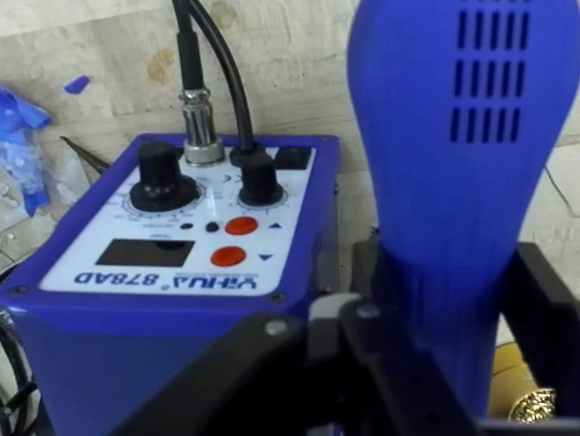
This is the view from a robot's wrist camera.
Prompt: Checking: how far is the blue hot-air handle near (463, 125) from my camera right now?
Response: About 12.8 cm

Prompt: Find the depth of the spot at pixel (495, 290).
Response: About 15.3 cm

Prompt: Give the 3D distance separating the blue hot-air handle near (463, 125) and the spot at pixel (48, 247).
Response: About 15.8 cm

